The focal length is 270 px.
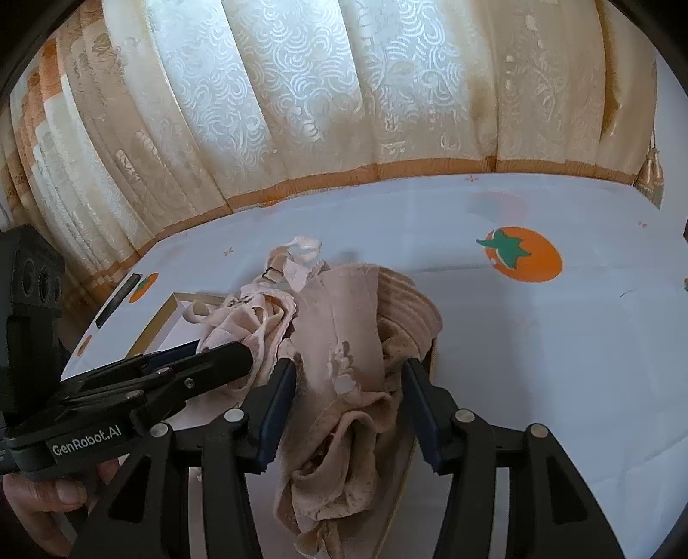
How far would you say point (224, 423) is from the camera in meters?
0.068

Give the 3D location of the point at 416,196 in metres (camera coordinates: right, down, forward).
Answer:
(0.092, -0.130, 0.323)

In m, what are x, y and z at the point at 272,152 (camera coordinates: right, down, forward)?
(-0.123, -0.237, 0.381)

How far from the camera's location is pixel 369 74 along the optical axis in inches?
9.93

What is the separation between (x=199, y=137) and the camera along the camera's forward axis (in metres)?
0.351

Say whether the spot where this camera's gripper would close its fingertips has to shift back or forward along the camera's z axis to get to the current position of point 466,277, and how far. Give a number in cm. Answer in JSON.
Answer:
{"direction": "forward", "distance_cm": 7.3}

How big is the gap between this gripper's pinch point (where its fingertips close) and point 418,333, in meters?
0.039

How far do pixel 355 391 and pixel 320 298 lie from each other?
45mm

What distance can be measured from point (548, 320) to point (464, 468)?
152mm

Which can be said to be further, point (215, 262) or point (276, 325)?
point (215, 262)

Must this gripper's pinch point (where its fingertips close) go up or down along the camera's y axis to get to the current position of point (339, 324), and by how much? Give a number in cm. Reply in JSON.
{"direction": "up", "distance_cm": 2.4}

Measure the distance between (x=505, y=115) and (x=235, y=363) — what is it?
40.7cm

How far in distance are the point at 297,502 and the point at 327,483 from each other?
1.8 cm

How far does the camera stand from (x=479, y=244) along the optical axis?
225 millimetres

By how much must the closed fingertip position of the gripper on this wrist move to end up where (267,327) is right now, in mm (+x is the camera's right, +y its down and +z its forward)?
(-48, -18, 21)

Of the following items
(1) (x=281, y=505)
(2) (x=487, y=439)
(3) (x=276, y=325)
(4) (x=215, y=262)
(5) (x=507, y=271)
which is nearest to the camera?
(2) (x=487, y=439)

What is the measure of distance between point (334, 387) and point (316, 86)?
37.6cm

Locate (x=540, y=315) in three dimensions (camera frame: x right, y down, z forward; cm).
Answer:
(14.1, 1.4, 15.4)

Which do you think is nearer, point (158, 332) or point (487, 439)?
point (487, 439)

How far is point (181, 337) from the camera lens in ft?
0.826

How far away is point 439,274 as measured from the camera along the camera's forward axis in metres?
0.214

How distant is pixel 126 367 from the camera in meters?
0.118

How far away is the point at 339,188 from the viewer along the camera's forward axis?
0.410m

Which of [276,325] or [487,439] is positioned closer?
[487,439]

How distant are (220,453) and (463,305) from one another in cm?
17.9

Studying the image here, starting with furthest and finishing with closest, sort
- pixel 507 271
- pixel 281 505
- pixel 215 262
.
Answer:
pixel 215 262
pixel 507 271
pixel 281 505

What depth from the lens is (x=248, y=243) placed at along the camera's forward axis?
366 millimetres
